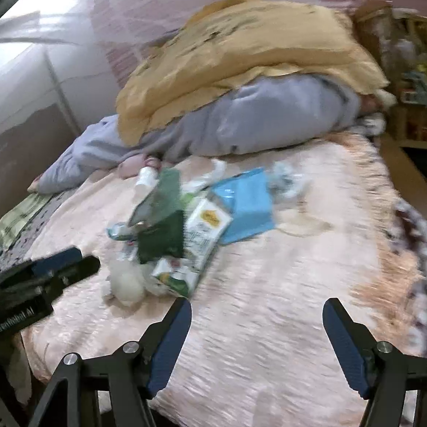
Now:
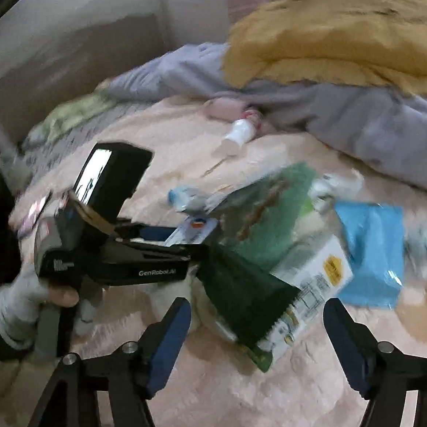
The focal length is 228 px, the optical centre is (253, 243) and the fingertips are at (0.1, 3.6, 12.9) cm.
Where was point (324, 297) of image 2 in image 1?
[210, 236]
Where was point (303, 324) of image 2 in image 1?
[200, 256]
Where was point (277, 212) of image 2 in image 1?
[163, 202]
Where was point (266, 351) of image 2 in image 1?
[180, 279]
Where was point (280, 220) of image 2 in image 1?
[166, 205]
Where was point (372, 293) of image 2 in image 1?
[253, 225]
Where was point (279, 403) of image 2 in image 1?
[208, 316]
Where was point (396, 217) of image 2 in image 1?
[259, 173]
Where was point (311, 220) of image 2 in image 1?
[195, 202]
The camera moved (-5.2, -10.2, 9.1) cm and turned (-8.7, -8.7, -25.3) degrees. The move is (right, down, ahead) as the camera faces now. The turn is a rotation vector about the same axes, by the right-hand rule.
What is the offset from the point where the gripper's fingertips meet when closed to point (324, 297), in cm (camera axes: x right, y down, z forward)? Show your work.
Same point in image 1: (210, 236)
Lens distortion: small
Without the rotation = (210, 236) rotated by (8.7, 8.7, 25.3) degrees = (258, 192)
Parallax in y = 192 - 297 = -105 px
Pixels from centre = 192 - 243 = -51 px
Depth = (focal length * move down - pixels from centre * move ahead) / parallax = (228 * (-10.2) - (-51) * 9.1) / (-105) = (-2325.6 - (-464.1)) / (-105) = -1861.5 / (-105) = 17.7 cm
Right of the camera ~ 5.9 cm
Down from the camera ~ 4.5 cm
Offset = (right, down, depth) - fingertips = (5.9, 4.5, 17.7) - (0.1, 3.6, 12.9) = (5.8, 0.9, 4.8) cm
Is that point where the fingertips would close? no
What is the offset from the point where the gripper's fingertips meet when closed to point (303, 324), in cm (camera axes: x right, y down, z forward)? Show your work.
Same point in image 1: (200, 256)
Lens distortion: small
Without the rotation = (200, 256) rotated by (8.7, 8.7, 25.3) degrees = (241, 206)
Parallax in y = 206 - 324 = -118 px
Pixels from centre = 206 - 243 = -37 px
Depth = (focal length * move down - pixels from centre * move ahead) / parallax = (228 * (-10.2) - (-37) * 9.1) / (-118) = (-2325.6 - (-336.7)) / (-118) = -1988.9 / (-118) = 16.9 cm
Right of the camera ~ 4.0 cm
Down from the camera ~ 6.5 cm
Offset = (right, down, depth) - fingertips = (4.0, 6.5, 16.9) - (0.1, 3.6, 12.9) = (3.9, 2.9, 4.0) cm
Is that point where the fingertips would close? no
